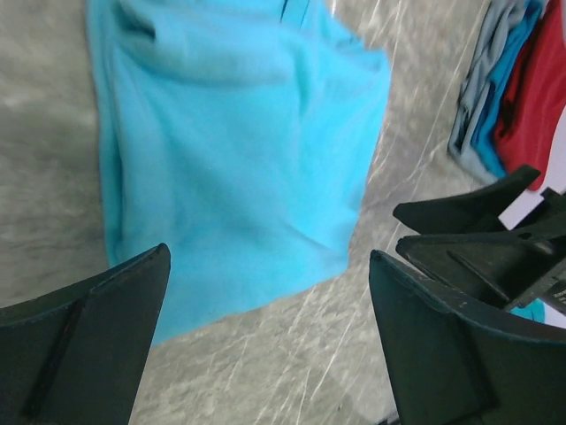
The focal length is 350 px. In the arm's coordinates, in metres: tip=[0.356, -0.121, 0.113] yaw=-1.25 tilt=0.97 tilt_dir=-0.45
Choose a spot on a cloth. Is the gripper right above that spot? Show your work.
Cloth: pixel (242, 108)
Going straight down, the gripper lands at: (174, 219)
Offset right in the image ≈ 0.047 m
Offset up in the image ≈ 0.066 m
Image right, in the arm's axes = (cos(yaw), sin(yaw)) = (cos(-1.25), sin(-1.25)) = (0.315, -0.949)
Image up, in the arm's axes = (-sin(yaw), cos(yaw)) = (0.949, 0.315)
Move = offset right × image right + offset up × image up = 0.047 × (0.315, -0.949) + 0.066 × (0.949, 0.315) = (0.077, -0.024) m
Target = tip + move = (0.356, -0.121) + (0.077, -0.024) = (0.433, -0.145) m
Distance to move = √(0.077² + (-0.024)²) = 0.081 m
Lined up (within 0.02 m)? 0.081 ≥ 0.02, so no
